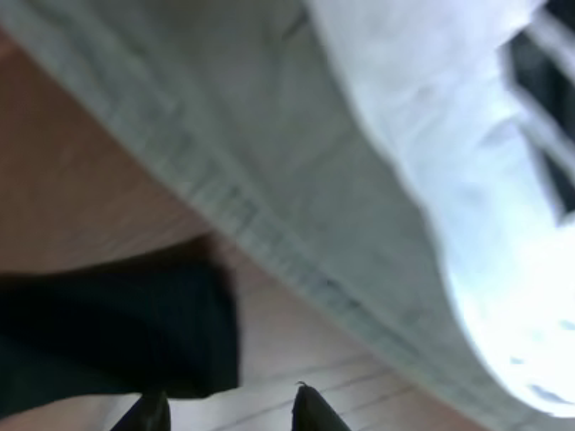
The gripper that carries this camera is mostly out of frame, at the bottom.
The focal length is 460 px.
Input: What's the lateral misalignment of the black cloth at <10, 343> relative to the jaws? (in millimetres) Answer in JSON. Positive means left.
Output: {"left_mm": 124}
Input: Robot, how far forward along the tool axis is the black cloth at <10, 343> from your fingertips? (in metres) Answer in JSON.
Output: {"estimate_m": 0.140}
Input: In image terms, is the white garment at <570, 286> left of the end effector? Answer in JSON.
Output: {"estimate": false}
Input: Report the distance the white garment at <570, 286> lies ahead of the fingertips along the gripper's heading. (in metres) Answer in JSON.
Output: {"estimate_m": 0.134}
